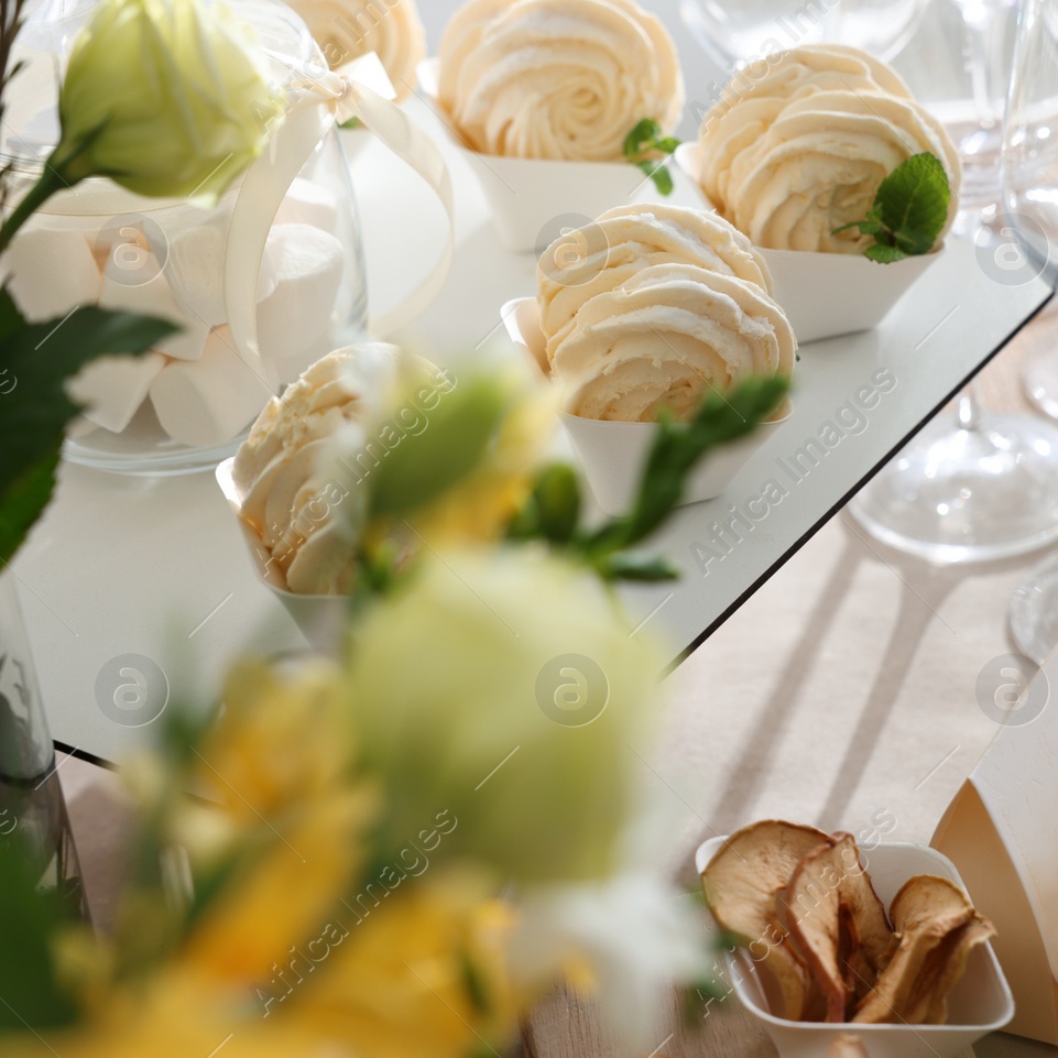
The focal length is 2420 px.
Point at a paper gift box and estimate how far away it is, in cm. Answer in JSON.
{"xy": [1057, 816], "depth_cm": 58.0}
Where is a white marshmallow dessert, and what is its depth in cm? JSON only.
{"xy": [657, 314], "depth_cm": 57.0}
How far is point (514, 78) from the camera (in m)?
0.676
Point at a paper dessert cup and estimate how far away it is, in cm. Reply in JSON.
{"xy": [628, 440], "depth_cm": 57.3}
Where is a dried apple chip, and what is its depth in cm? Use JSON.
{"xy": [757, 904], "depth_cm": 56.3}
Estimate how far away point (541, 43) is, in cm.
67.2
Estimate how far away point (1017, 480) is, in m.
0.805
